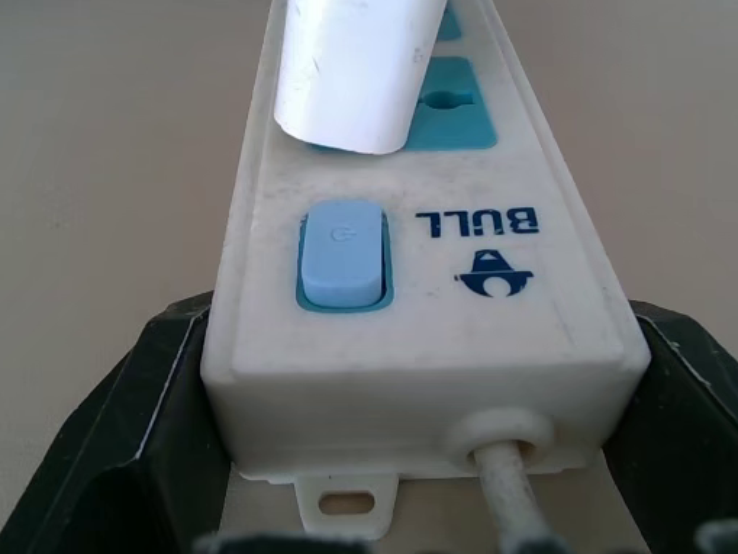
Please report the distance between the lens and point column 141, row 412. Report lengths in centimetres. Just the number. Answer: 6
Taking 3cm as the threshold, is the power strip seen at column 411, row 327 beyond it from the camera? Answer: Yes.
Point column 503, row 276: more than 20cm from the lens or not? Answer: No.
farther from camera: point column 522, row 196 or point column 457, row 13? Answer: point column 457, row 13
